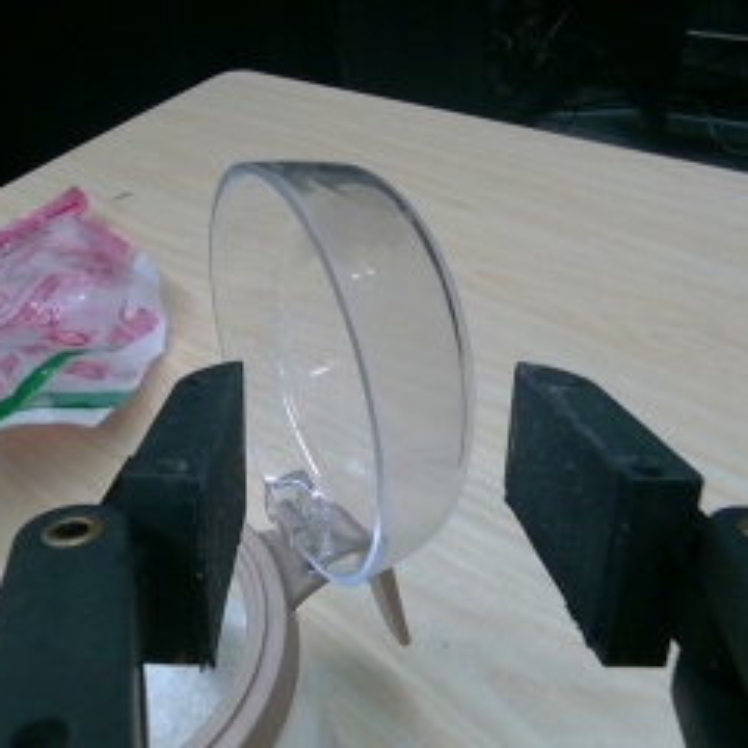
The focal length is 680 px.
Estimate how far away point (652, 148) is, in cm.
159.7
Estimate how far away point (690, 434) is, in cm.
28.1
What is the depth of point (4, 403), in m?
0.284
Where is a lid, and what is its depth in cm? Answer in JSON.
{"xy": [350, 453], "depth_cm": 15.5}
